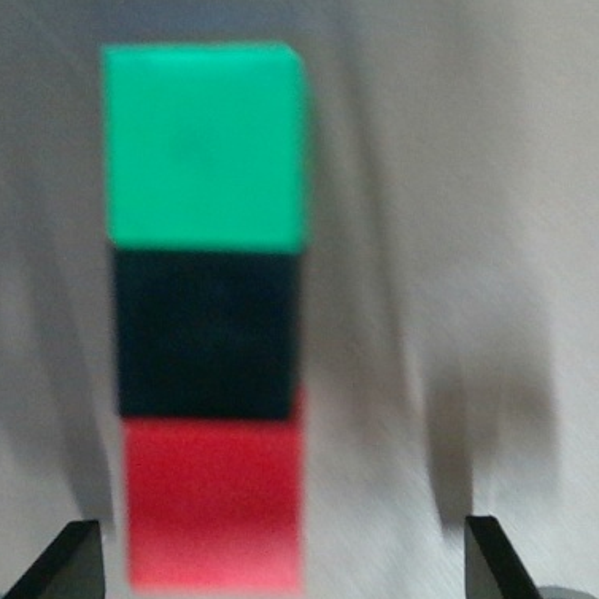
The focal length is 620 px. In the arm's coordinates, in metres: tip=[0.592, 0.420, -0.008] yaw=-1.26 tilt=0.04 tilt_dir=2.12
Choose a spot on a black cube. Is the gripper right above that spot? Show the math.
Black cube: pixel (207, 332)
Spot straight below the gripper: (284, 528)
Gap right in the image ≈ -0.010 m
Gap up in the image ≈ 0.060 m
Image right, in the arm's axes = (cos(yaw), sin(yaw)) = (cos(-1.26), sin(-1.26)) = (0.306, -0.952)
Image up, in the arm's axes = (-sin(yaw), cos(yaw)) = (0.952, 0.306)
Move = gap right · image right + gap up · image up = -0.010 · (0.306, -0.952) + 0.060 · (0.952, 0.306) = (0.054, 0.028) m
Goal = tip + move = (0.592, 0.420) + (0.054, 0.028) = (0.646, 0.448) m
Distance to move = √(0.054² + 0.028²) = 0.061 m
Lined up (within 0.02 m)? 0.061 ≥ 0.02, so no
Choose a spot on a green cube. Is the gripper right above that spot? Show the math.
Green cube: pixel (204, 148)
Spot straight below the gripper: (284, 528)
Gap right in the image ≈ -0.009 m
Gap up in the image ≈ 0.094 m
Image right, in the arm's axes = (cos(yaw), sin(yaw)) = (cos(-1.26), sin(-1.26)) = (0.306, -0.952)
Image up, in the arm's axes = (-sin(yaw), cos(yaw)) = (0.952, 0.306)
Move = gap right · image right + gap up · image up = -0.009 · (0.306, -0.952) + 0.094 · (0.952, 0.306) = (0.087, 0.037) m
Goal = tip + move = (0.592, 0.420) + (0.087, 0.037) = (0.679, 0.457) m
Distance to move = √(0.087² + 0.037²) = 0.095 m
Lined up (within 0.02 m)? 0.095 ≥ 0.02, so no
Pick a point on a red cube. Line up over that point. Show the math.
Red cube: pixel (213, 504)
Spot straight below the gripper: (284, 528)
Gap right in the image ≈ -0.010 m
Gap up in the image ≈ 0.023 m
Image right, in the arm's axes = (cos(yaw), sin(yaw)) = (cos(-1.26), sin(-1.26)) = (0.306, -0.952)
Image up, in the arm's axes = (-sin(yaw), cos(yaw)) = (0.952, 0.306)
Move = gap right · image right + gap up · image up = -0.010 · (0.306, -0.952) + 0.023 · (0.952, 0.306) = (0.019, 0.017) m
Goal = tip + move = (0.592, 0.420) + (0.019, 0.017) = (0.611, 0.437) m
Distance to move = √(0.019² + 0.017²) = 0.025 m
Lined up to begin with (within 0.02 m)? 0.025 ≥ 0.02, so no
